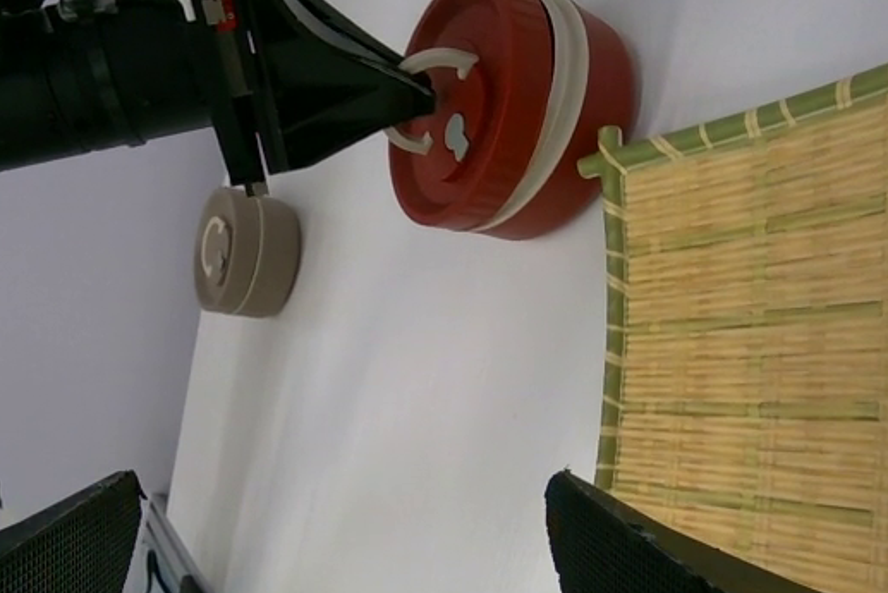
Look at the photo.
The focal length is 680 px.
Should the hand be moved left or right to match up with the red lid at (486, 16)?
right

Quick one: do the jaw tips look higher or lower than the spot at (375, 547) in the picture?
higher

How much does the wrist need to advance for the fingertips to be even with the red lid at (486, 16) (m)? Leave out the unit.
0.237

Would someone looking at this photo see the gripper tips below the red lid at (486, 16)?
yes

